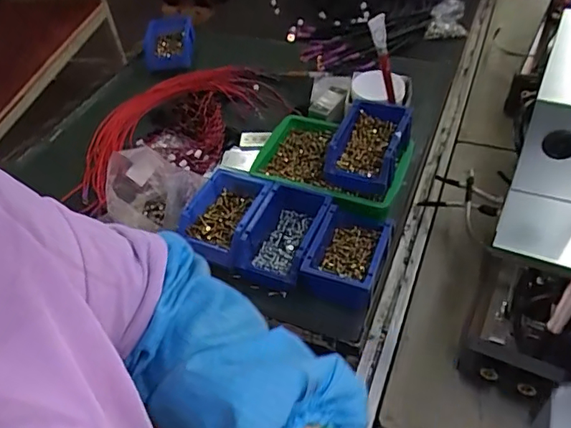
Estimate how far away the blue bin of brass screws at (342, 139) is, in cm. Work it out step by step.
Edges: (386, 103), (347, 190)
Real span ≈ 15.9 cm
Apparent span = sqrt((386 - 347)^2 + (190 - 103)^2) = 95 px
Focal length ≈ 510 px
Distance = focal length * real span / apparent span = 510 * 15.9 / 95 = 85.4 cm
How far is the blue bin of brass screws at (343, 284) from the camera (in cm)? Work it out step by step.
Edges: (358, 214), (328, 301)
Real span ≈ 13.8 cm
Apparent span = sqrt((358 - 328)^2 + (301 - 214)^2) = 92 px
Distance = focal length * real span / apparent span = 510 * 13.8 / 92 = 76.5 cm
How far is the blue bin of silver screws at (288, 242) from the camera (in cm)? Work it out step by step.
Edges: (299, 188), (257, 284)
Real span ≈ 16.5 cm
Apparent span = sqrt((299 - 257)^2 + (284 - 188)^2) = 105 px
Distance = focal length * real span / apparent span = 510 * 16.5 / 105 = 80.1 cm
